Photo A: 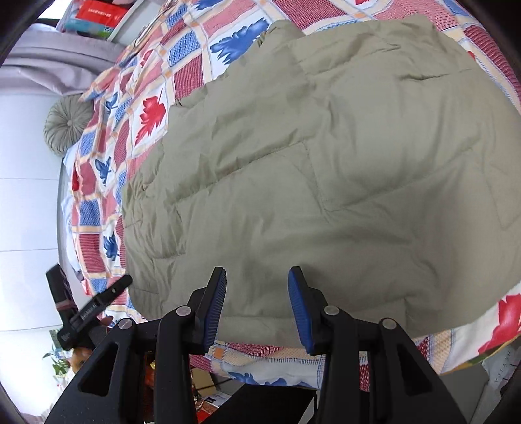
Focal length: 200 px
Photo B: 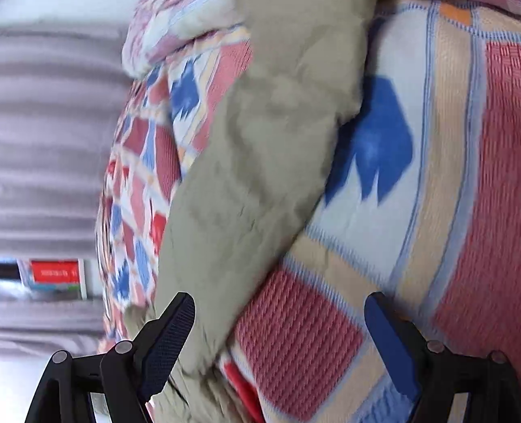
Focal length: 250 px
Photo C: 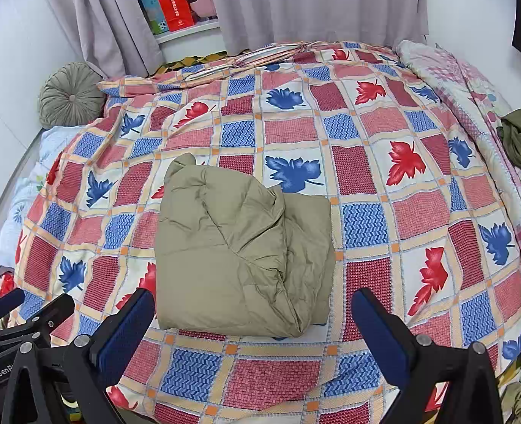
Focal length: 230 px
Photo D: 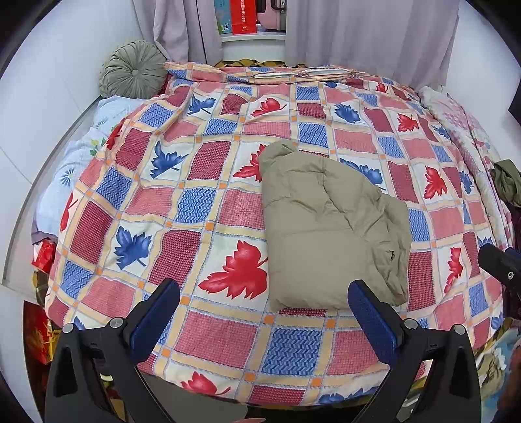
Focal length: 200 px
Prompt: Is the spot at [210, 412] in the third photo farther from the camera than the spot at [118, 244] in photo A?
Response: No.

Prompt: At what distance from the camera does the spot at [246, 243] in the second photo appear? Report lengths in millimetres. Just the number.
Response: 175

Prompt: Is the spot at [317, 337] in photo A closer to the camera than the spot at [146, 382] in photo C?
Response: Yes.

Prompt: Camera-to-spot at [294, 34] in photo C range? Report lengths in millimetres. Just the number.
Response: 834

